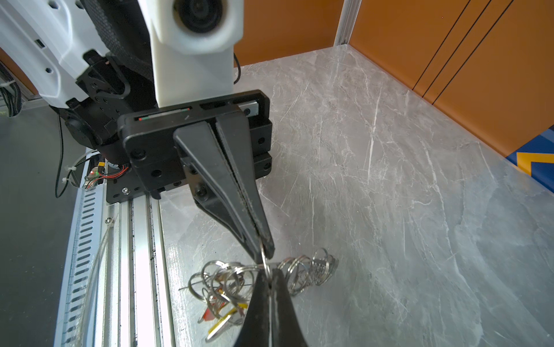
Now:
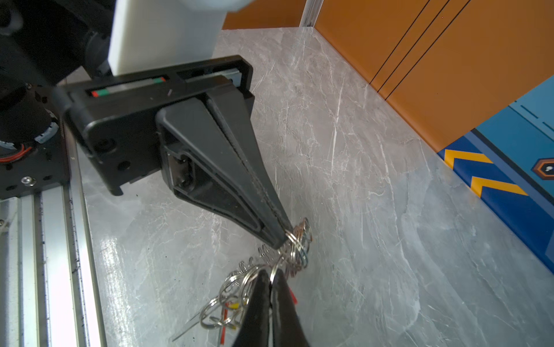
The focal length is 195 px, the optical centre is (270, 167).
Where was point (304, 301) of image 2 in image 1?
[339, 306]
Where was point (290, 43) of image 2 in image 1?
[324, 62]
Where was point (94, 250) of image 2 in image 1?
[165, 243]
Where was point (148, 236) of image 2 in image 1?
[202, 235]
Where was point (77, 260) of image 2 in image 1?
[154, 250]
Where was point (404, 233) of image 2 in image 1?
[460, 246]
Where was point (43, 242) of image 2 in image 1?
[133, 235]
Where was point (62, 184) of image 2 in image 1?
[145, 194]
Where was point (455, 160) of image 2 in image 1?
[533, 164]
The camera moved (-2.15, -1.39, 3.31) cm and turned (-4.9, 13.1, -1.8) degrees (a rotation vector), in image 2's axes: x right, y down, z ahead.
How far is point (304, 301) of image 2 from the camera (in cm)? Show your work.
In image 1: (339, 306)
Lens distortion: small, but non-square pixels can throw off triangulation
Depth by eye ≈ 26.6 cm
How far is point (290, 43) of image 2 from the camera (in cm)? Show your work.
In image 1: (324, 62)
Lens distortion: small, but non-square pixels can throw off triangulation
Depth by eye ≈ 61.4 cm
